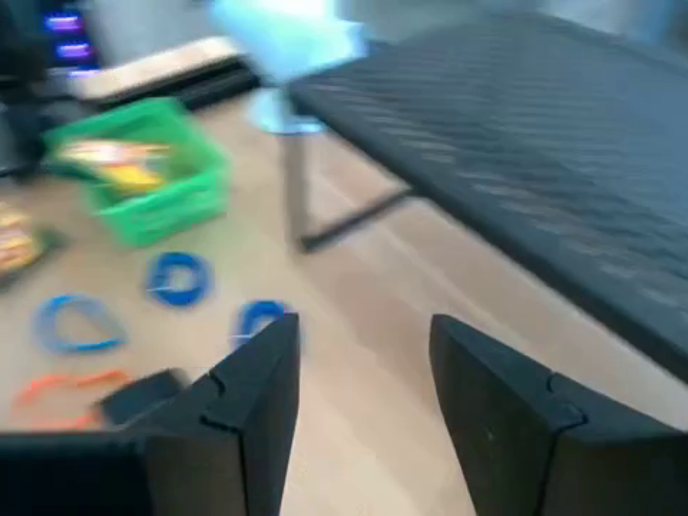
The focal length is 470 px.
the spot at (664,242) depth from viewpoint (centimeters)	20
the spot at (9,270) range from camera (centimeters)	37
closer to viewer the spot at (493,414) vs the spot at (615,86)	spot at (493,414)
